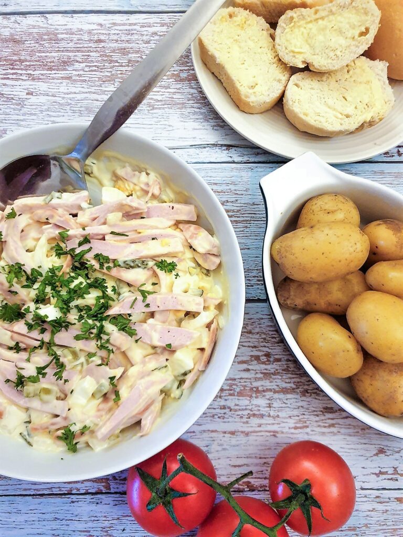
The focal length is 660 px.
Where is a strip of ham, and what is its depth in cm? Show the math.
Pixel: (112, 227)
Edge pixels: (46, 234), (174, 222)
Span in the image = sqrt((174 - 46)**2 + (234 - 222)**2) = 129 px
Real span ~ 9.0 cm
Distance from the camera = focal length * real span / span in the image = 660 * 9.0 / 129 = 46.0 cm
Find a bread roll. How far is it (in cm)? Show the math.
Pixel: (339, 98)
Edge pixels: (285, 110), (390, 87)
Span in the image = sqrt((390 - 285)**2 + (110 - 87)**2) = 107 px
Real span ~ 8.6 cm
Distance from the camera = focal length * real span / span in the image = 660 * 8.6 / 107 = 53.0 cm
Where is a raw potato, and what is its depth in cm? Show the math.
Pixel: (320, 251)
Edge pixels: (273, 258), (368, 245)
Span in the image = sqrt((368 - 273)**2 + (258 - 245)**2) = 96 px
Real span ~ 6.6 cm
Distance from the camera = focal length * real span / span in the image = 660 * 6.6 / 96 = 45.4 cm
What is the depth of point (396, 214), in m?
0.487
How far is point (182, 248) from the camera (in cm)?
46.2
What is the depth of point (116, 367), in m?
0.451
